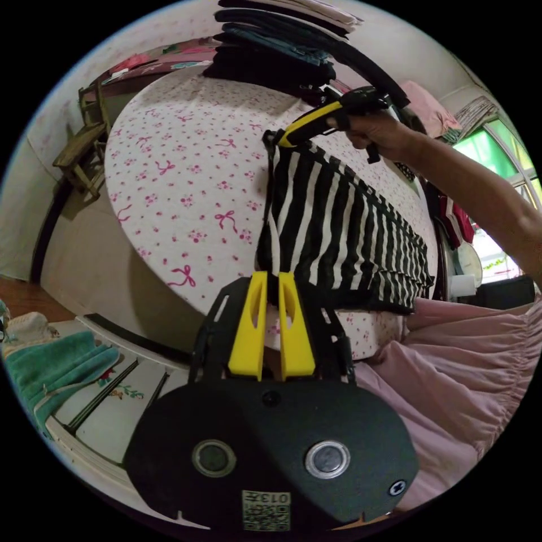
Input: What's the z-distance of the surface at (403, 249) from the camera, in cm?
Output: 36.7
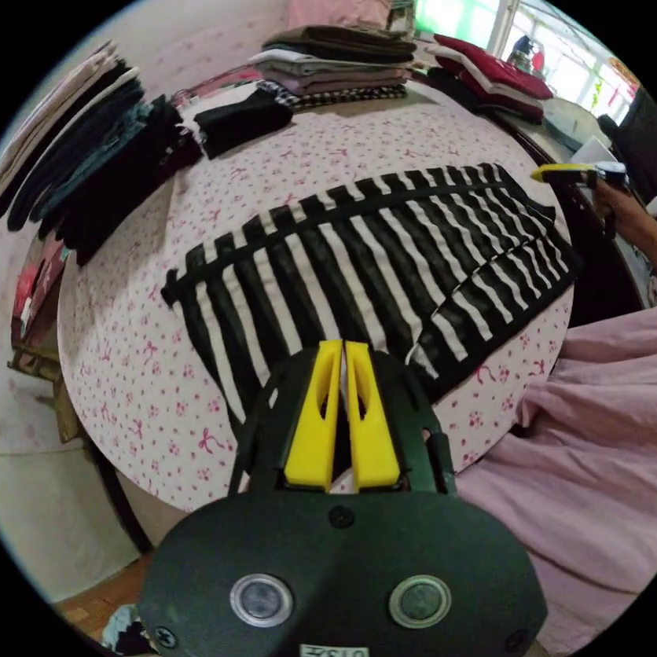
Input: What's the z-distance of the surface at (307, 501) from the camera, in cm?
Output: 4.7
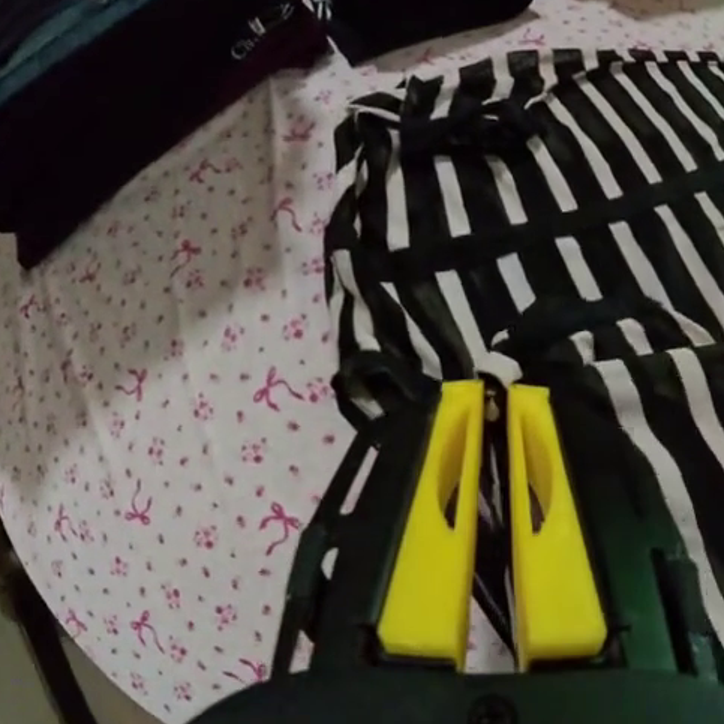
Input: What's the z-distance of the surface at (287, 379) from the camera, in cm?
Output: 31.7
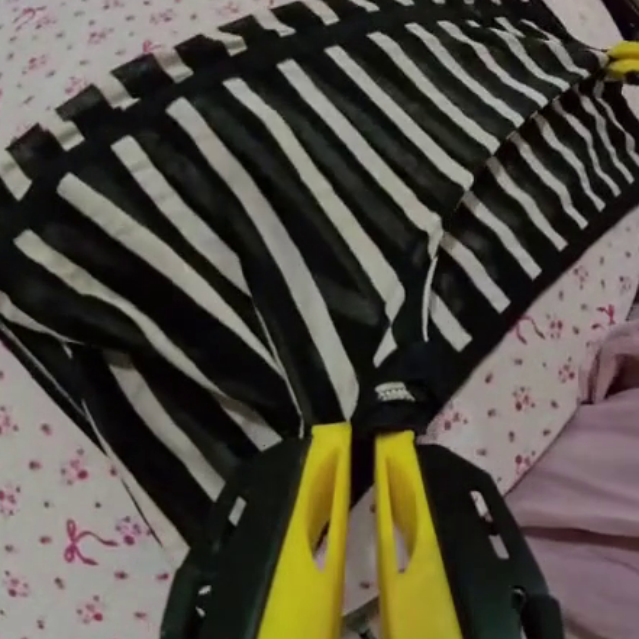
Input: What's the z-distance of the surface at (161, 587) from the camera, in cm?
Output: 21.5
